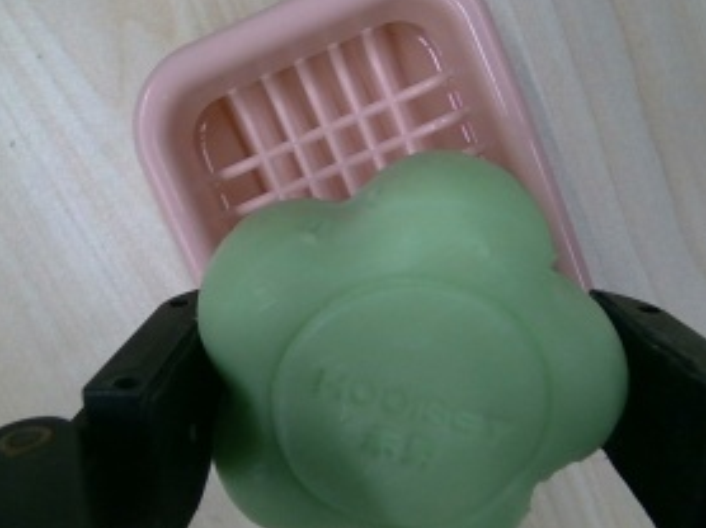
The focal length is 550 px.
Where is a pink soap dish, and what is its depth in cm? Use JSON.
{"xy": [346, 118], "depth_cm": 14.2}
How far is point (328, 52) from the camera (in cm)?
13.5
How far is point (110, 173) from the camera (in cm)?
15.7
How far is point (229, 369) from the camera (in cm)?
7.6
